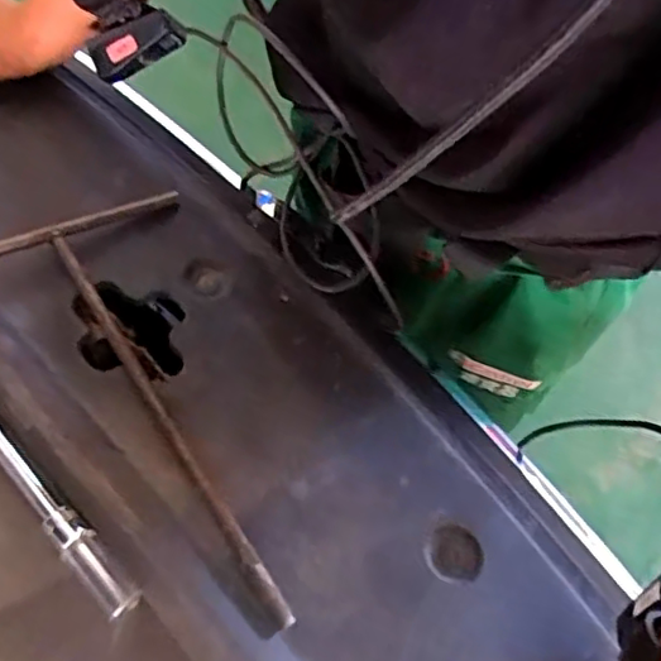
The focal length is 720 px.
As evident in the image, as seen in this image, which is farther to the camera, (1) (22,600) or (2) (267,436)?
(2) (267,436)

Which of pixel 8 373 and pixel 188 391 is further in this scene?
pixel 188 391

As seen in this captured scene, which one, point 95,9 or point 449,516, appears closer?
point 449,516

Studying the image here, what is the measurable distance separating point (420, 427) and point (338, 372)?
67 mm

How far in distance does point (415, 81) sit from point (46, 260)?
0.288 meters

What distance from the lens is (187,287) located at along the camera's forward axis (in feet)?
1.655

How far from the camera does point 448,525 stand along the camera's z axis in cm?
46.3

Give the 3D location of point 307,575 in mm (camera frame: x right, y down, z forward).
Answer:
(-14, 143, 421)

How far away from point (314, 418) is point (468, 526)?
119mm

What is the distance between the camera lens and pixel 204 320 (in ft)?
1.619

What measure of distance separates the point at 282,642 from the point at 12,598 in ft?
0.479

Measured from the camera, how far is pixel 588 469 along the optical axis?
1290 mm

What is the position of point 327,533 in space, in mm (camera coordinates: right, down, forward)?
(-2, 123, 437)

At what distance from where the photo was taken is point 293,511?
0.437 meters

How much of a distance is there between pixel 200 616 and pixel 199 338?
0.181m

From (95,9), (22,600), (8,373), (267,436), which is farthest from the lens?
(95,9)

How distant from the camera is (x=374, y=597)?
42.6 cm

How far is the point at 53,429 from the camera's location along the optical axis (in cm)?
40.7

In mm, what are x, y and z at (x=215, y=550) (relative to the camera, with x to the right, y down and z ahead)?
(-68, 129, 418)

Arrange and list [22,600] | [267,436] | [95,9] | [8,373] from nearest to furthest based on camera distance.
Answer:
1. [22,600]
2. [8,373]
3. [267,436]
4. [95,9]

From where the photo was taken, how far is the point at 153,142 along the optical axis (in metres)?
0.574

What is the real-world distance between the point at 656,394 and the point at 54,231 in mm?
1259

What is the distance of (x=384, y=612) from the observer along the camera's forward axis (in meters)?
0.423
